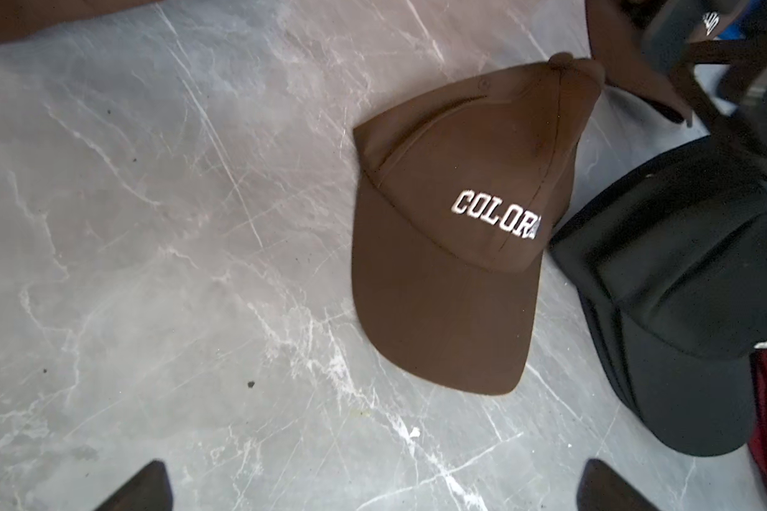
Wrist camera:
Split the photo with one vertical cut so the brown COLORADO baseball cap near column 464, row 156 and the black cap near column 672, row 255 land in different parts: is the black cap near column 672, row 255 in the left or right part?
right

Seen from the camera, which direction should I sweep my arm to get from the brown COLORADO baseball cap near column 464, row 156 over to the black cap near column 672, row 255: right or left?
right

